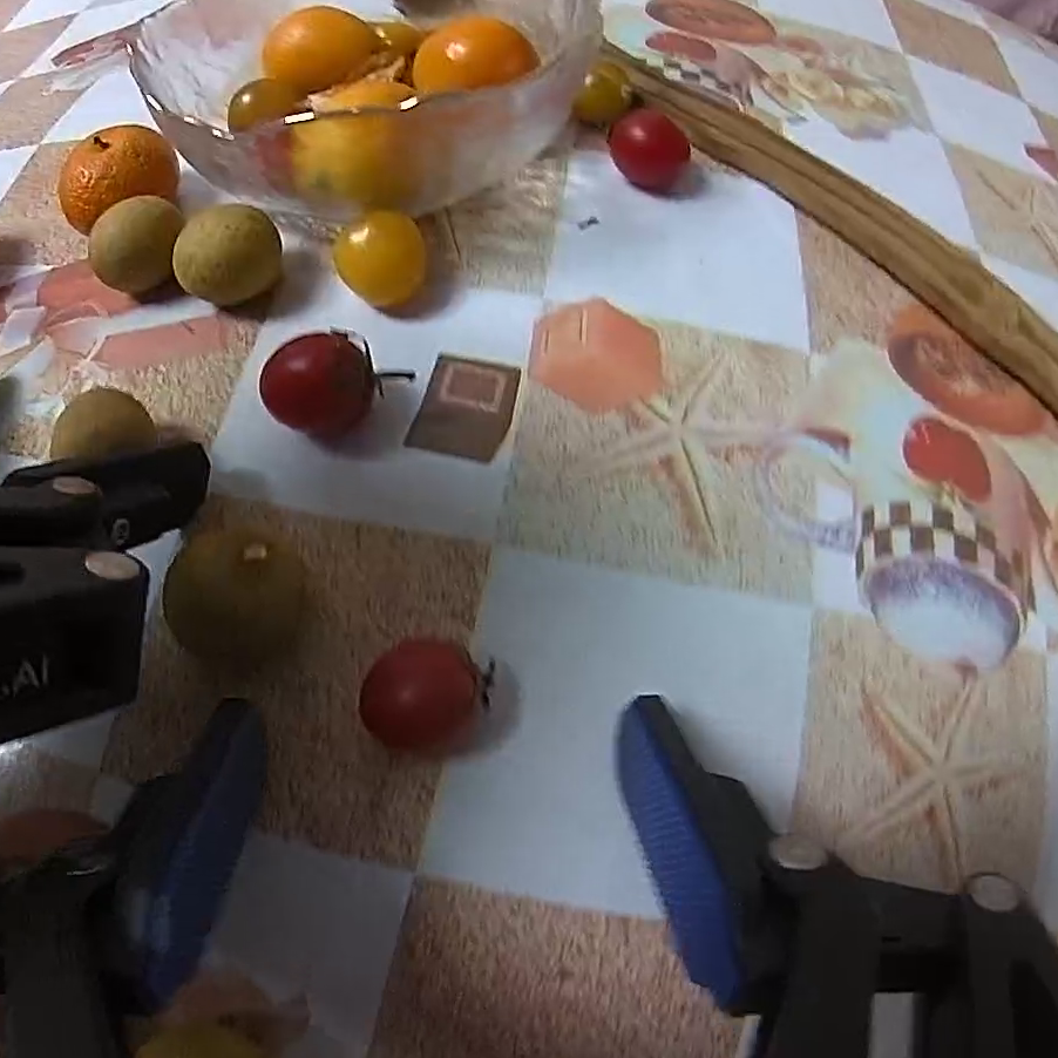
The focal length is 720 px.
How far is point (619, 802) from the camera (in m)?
0.119
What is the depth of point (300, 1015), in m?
0.107
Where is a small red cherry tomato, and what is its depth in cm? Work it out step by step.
Location: (422, 696)
Endpoints: (392, 750), (454, 642)
Size in the image = √((454 − 392)² + (750 − 642)²) = 125 px
True size ≈ 2.1 cm
Depth = focal length × true size / size in the image = 720 × 2.1 / 125 = 12.1 cm
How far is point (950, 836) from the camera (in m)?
0.108
